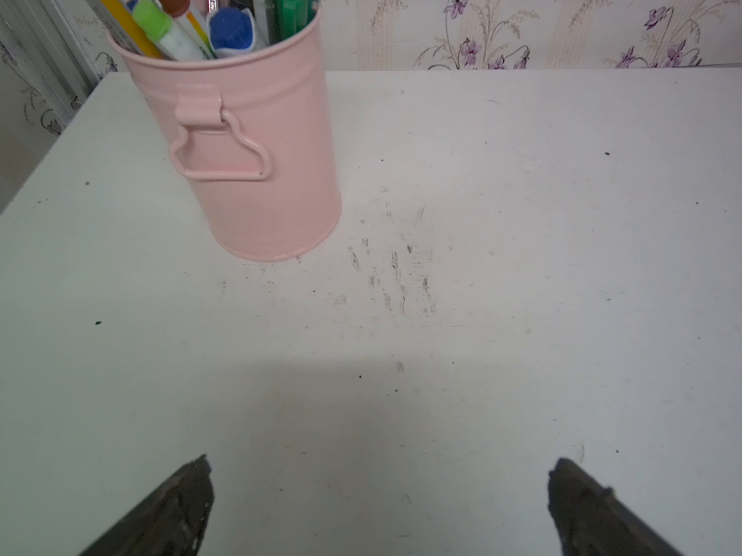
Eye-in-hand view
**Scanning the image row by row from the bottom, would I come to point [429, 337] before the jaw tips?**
no

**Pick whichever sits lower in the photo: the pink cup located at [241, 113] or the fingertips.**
the fingertips

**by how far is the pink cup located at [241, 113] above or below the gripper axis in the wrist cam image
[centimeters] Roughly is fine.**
8 up

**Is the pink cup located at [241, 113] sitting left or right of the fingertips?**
left

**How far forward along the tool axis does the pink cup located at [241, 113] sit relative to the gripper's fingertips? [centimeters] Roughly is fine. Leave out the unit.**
10

